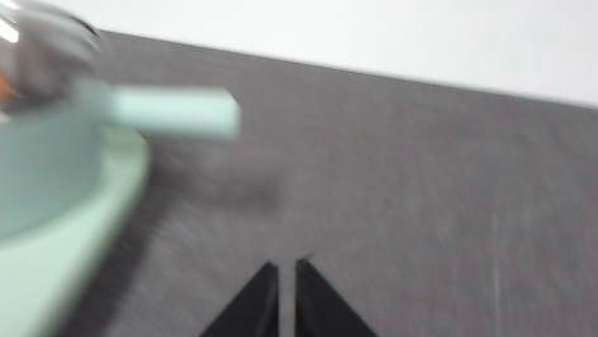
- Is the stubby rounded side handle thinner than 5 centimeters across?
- Yes.
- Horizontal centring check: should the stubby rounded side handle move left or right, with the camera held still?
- Right.
